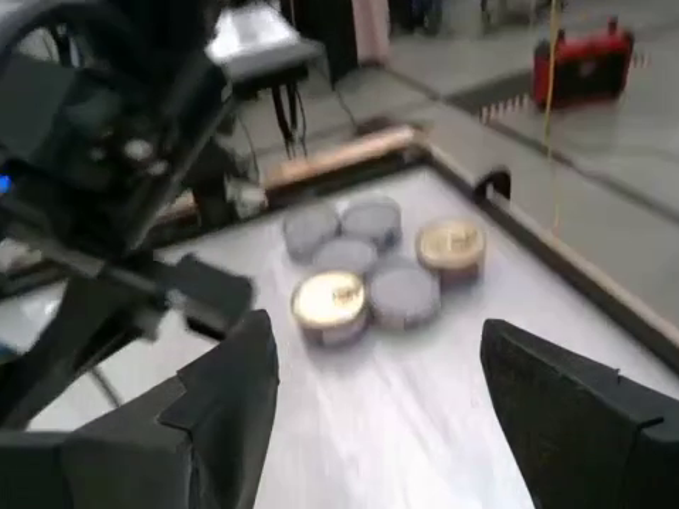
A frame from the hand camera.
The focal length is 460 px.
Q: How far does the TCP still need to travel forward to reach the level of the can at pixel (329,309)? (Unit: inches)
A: 14.0 inches ahead.
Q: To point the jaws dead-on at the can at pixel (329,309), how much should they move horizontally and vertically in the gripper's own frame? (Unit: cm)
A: Go 2.4 centimetres left and 17.6 centimetres down.
